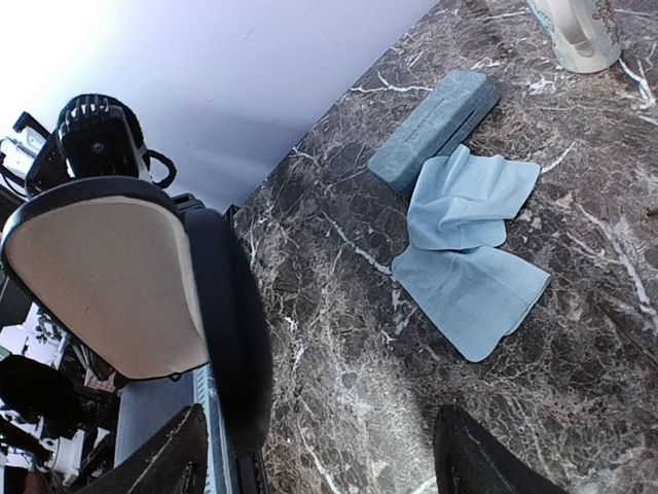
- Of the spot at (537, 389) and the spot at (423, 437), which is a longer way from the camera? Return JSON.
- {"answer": "spot at (423, 437)"}
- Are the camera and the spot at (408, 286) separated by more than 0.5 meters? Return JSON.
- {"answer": false}
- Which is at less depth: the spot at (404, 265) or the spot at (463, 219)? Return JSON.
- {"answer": "spot at (463, 219)"}
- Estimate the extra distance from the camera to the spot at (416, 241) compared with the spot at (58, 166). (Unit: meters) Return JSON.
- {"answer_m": 0.082}
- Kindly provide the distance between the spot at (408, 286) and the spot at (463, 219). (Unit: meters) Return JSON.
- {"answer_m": 0.074}
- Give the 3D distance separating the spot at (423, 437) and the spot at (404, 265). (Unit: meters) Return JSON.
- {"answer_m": 0.153}
